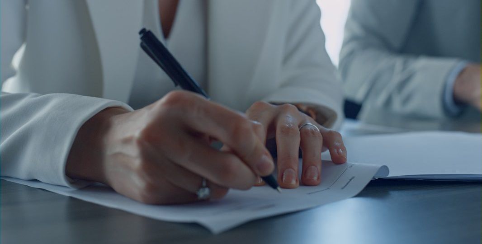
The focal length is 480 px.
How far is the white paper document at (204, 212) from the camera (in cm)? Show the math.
Edges: (28, 186), (386, 166)
Actual span ≈ 27.6 cm
Span in the image = √((386 - 28)² + (186 - 166)²) = 359 px
Depth = focal length · actual span / span in the image = 480 · 27.6 / 359 = 36.9 cm
